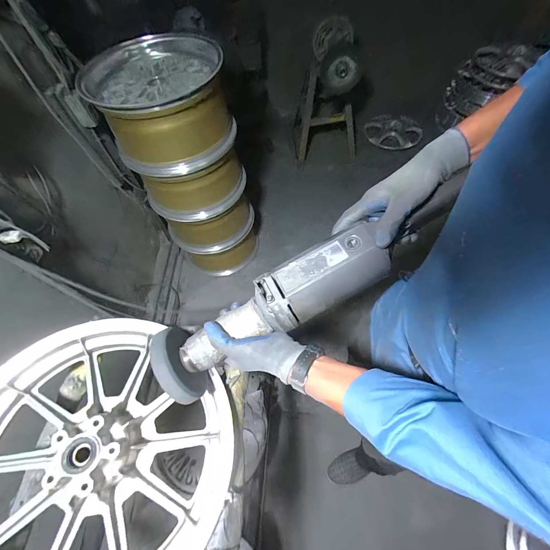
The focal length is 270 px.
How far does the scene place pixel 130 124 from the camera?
33.73 inches

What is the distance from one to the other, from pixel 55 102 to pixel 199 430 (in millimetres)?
1135

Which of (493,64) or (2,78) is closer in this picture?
(2,78)

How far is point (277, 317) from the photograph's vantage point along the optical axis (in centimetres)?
37.8

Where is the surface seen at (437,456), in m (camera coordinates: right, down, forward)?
(0.140, 0.157, 0.231)

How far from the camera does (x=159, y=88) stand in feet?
2.932

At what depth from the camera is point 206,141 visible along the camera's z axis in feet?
3.556

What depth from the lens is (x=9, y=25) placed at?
0.764 m

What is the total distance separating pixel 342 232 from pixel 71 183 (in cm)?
115.7

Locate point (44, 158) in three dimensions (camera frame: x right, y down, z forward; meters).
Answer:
(-0.815, -0.413, 0.945)

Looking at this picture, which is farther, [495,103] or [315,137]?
[315,137]

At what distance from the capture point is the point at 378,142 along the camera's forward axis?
7.211ft

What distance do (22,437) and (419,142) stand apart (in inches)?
108.91

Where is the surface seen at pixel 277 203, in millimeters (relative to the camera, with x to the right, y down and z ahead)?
(19, -556, 2063)

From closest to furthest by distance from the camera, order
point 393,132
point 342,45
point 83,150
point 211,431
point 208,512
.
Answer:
point 208,512
point 211,431
point 83,150
point 342,45
point 393,132

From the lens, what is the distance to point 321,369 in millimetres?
358

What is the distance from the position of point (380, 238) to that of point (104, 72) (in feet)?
3.792

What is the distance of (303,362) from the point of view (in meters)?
0.362

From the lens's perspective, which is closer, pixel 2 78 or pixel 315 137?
pixel 2 78

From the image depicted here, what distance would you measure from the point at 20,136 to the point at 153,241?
74.7 cm

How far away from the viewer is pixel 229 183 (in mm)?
1198

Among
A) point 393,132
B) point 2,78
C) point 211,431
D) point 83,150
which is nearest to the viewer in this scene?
point 211,431

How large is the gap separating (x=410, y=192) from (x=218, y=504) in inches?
21.17
